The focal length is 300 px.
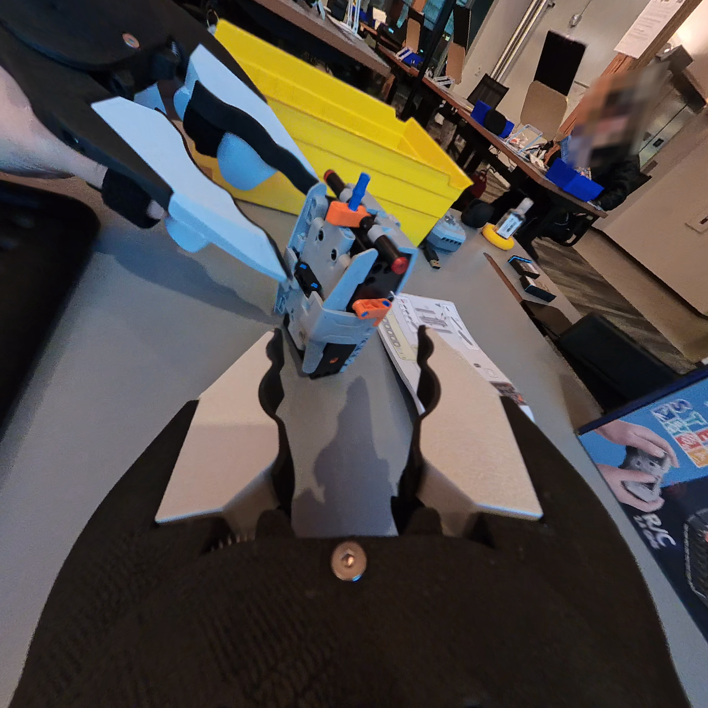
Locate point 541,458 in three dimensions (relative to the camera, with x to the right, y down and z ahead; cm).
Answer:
(4.5, 2.5, 7.2)

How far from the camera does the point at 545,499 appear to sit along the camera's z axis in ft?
0.21

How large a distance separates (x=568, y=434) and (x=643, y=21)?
3.77 metres

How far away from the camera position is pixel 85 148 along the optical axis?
0.12 m

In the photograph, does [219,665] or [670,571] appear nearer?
[219,665]

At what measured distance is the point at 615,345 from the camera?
1.250 feet

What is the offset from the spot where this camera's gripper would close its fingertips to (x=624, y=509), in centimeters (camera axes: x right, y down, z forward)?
(24.1, 15.1, 11.0)

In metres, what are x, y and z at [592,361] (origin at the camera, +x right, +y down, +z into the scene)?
(0.324, 0.010, 0.403)

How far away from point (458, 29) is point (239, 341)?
3686mm

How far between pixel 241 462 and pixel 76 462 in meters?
0.12

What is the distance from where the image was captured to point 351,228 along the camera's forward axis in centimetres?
14.7

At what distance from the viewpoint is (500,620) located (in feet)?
0.14

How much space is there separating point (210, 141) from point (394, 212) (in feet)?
0.76

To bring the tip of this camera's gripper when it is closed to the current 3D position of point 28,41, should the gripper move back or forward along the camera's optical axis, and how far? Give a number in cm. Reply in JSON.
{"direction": "back", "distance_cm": 4.4}

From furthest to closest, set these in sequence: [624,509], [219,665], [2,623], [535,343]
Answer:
[535,343] > [624,509] > [2,623] > [219,665]

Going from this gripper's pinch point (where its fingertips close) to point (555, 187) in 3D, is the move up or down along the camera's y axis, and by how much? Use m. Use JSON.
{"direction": "up", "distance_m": 0.986}

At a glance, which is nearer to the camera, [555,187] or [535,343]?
[535,343]

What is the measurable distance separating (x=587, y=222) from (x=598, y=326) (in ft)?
8.86

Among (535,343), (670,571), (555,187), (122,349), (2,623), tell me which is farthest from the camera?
(555,187)

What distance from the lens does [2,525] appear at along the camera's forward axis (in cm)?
11.4

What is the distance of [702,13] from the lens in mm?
3742

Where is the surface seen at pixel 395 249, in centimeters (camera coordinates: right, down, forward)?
(1.9, -4.8, 13.6)

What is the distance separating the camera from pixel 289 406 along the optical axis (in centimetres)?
19.4

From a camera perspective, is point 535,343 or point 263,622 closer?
point 263,622

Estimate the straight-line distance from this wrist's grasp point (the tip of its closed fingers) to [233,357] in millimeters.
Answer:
93

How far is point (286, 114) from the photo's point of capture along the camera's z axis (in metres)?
0.26
